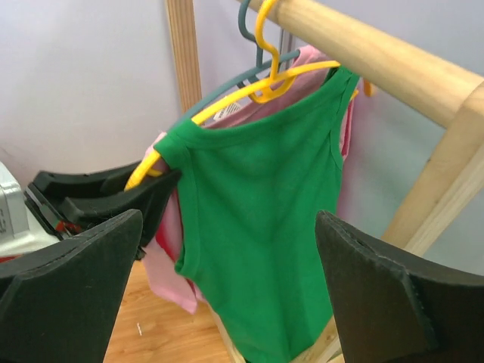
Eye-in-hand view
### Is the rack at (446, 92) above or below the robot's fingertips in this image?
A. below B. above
B

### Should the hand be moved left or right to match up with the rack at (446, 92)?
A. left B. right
B

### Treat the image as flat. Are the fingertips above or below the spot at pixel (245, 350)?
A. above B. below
A

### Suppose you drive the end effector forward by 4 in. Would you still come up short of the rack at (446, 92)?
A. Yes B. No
B

